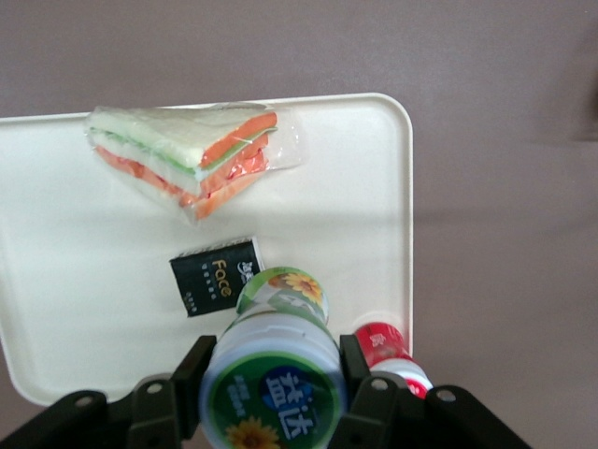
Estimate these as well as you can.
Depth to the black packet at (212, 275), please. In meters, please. Around 0.300 meters
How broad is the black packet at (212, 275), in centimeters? Around 7.3 centimeters
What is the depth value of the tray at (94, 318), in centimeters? Around 33.9 centimeters
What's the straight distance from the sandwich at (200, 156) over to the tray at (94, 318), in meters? Around 0.229 meters
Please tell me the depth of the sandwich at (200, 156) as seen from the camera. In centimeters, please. Around 20.9 centimeters
